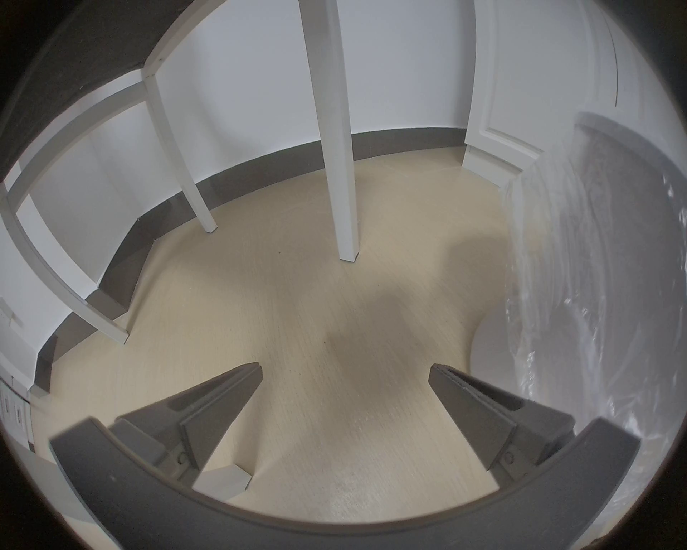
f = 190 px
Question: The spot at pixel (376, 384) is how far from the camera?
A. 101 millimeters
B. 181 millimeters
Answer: B

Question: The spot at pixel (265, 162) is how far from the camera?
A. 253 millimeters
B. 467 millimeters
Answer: B

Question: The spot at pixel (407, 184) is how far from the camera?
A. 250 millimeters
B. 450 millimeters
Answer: B

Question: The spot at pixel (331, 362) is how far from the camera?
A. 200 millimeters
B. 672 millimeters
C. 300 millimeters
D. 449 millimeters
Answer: A

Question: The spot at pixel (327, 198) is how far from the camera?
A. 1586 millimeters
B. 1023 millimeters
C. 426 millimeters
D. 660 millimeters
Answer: C

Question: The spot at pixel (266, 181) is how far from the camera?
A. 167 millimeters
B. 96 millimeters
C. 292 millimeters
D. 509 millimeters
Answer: D

